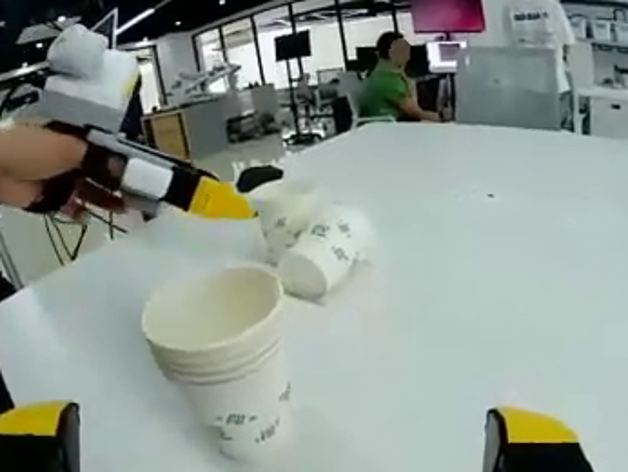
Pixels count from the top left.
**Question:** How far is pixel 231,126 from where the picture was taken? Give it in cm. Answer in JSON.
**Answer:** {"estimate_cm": 492.9}

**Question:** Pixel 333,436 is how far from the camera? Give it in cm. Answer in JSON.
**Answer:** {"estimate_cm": 22.0}

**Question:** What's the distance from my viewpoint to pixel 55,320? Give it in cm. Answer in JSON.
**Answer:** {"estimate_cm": 37.0}

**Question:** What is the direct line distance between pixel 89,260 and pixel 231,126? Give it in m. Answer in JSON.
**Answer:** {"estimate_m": 4.722}

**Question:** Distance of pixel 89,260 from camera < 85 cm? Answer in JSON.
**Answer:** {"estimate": true}

